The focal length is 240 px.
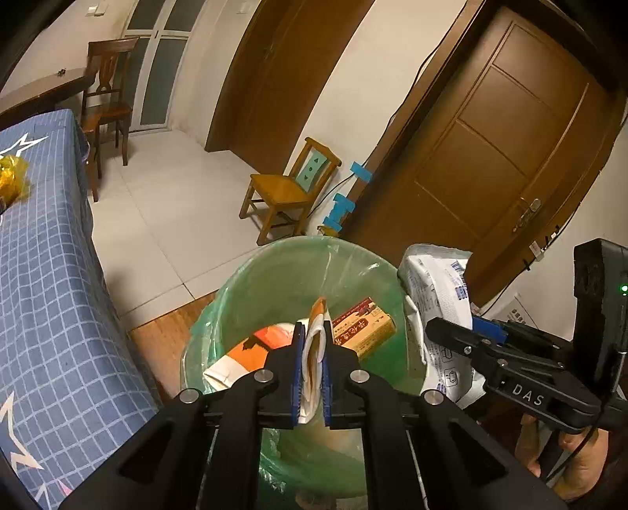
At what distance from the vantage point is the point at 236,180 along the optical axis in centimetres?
184.8

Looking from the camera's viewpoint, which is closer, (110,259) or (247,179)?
(110,259)

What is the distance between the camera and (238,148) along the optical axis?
2.03m

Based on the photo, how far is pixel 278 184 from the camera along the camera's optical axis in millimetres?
1380

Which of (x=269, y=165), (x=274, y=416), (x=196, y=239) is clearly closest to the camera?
(x=274, y=416)

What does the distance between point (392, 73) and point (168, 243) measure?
5.047 feet

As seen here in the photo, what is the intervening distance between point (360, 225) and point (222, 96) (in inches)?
65.37

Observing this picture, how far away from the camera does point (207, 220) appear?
141.8 centimetres

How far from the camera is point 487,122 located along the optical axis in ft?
2.94

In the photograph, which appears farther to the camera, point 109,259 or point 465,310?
point 109,259

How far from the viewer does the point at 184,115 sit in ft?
6.65

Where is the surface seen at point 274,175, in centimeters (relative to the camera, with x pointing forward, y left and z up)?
(143.4, 24.7, 57.1)

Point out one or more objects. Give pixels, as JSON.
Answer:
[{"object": "green-lined bin", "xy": [236, 290]}]

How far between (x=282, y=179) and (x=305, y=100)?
0.67 m

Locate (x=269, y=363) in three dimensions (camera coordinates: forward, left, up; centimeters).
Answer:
(8.9, 1.7, -3.9)

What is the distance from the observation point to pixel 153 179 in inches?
57.56

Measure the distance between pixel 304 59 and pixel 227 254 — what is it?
1515mm

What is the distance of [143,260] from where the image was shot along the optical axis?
1037mm
